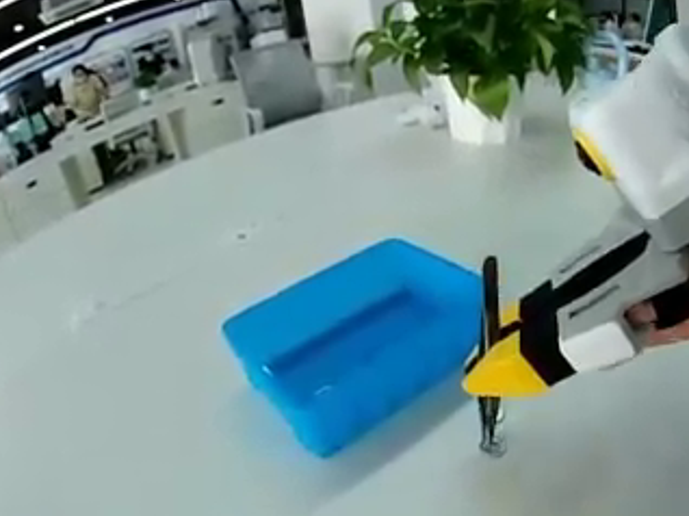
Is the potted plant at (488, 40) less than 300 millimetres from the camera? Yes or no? No.
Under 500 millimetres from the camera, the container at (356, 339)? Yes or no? Yes.
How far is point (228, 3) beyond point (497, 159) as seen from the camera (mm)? 3622 millimetres.
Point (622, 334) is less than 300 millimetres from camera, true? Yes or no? Yes.
